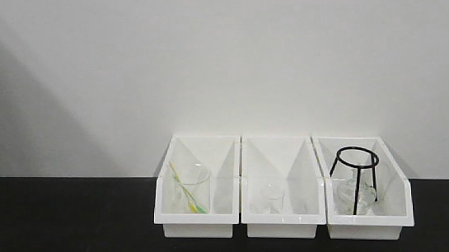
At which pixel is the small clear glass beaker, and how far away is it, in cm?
(271, 199), 86.6 cm
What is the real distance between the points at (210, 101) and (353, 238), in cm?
40.7
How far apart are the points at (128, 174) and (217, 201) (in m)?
0.237
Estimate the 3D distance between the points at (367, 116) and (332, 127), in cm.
8.1
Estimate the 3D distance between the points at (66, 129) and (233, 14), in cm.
46.2
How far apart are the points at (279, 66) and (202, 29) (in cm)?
17.8
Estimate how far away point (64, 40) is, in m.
0.842
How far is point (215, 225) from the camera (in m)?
0.751
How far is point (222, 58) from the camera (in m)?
0.852
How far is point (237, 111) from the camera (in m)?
0.902
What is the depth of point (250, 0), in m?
0.802
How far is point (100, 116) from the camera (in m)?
0.907
